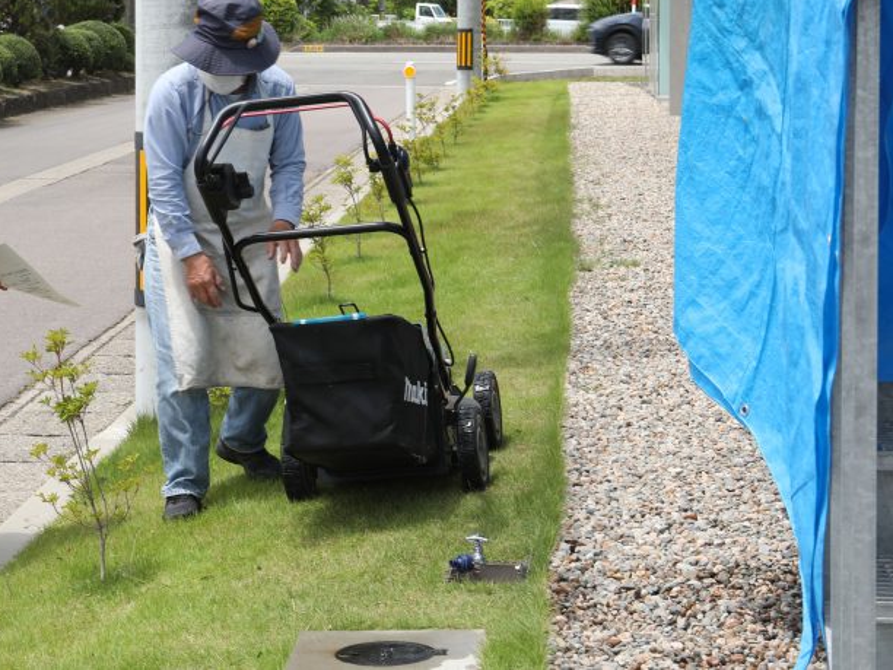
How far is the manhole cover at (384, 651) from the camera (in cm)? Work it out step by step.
Edges: (334, 653), (446, 653)
Real size ≈ 29.3 cm
Apparent size = 446 − 334 = 112 px
Focal length ≈ 1670 px
Distance = focal length × real size ÷ apparent size = 1670 × 29.3 ÷ 112 = 436.9 cm
